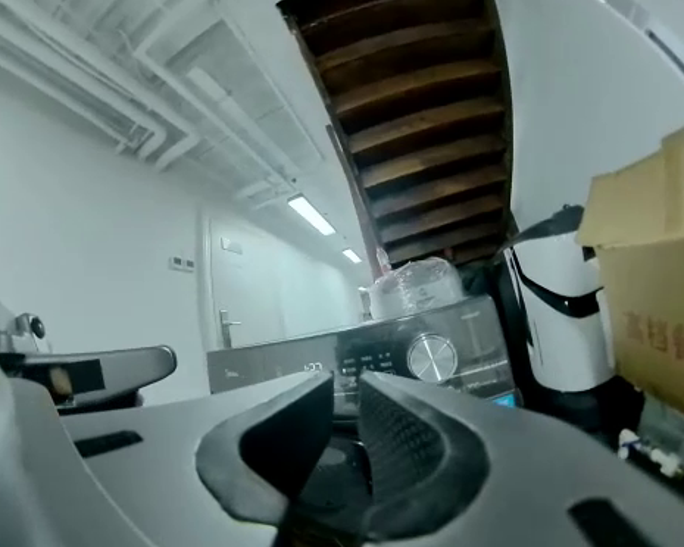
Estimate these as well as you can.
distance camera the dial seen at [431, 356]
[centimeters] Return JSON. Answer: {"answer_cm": 26.8}
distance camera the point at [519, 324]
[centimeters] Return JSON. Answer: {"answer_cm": 106.6}
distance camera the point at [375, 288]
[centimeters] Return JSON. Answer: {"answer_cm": 124.8}
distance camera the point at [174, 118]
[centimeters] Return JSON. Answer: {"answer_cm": 101.6}
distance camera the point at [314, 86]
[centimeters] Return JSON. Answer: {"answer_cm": 119.3}
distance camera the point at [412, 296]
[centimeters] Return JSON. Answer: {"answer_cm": 113.4}
